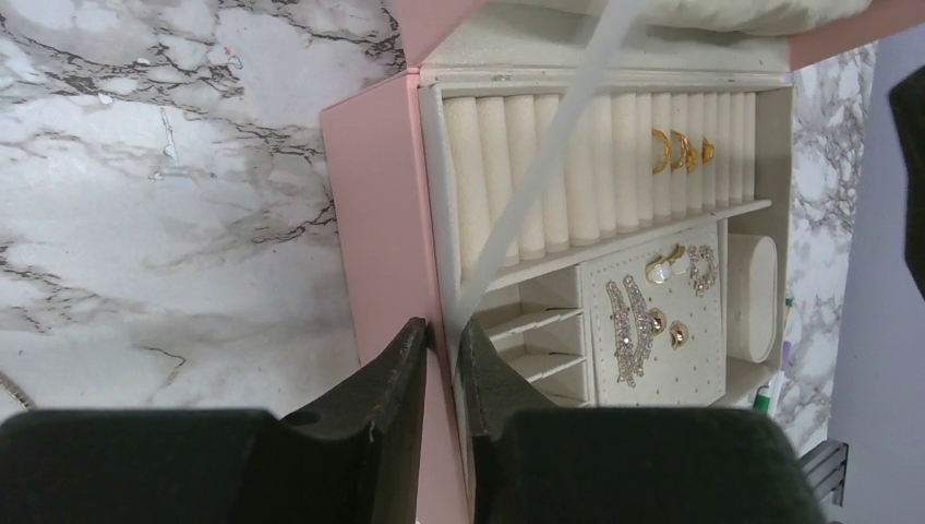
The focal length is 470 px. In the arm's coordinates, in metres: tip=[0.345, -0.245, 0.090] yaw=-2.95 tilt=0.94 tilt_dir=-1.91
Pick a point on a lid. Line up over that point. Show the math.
Lid: pixel (437, 24)
Spot straight below the gripper: (378, 304)
Error right in the image: about -0.014 m (measured parallel to the ground, though from here the point appears right of the landing spot)
Error up in the image: about 0.082 m
Image right, in the arm's axes = (cos(yaw), sin(yaw)) = (cos(-2.95), sin(-2.95)) = (-0.982, -0.190)
Image up, in the arm's axes = (-sin(yaw), cos(yaw)) = (0.190, -0.982)
Move = error right * image right + error up * image up = -0.014 * (-0.982, -0.190) + 0.082 * (0.190, -0.982) = (0.029, -0.078) m
New position = tip + move = (0.345, -0.245) + (0.029, -0.078) = (0.374, -0.323) m
Length of the move = sqrt(0.029^2 + (-0.078)^2) = 0.083 m
Already lined up (within 0.02 m)? 0.083 >= 0.02, so no
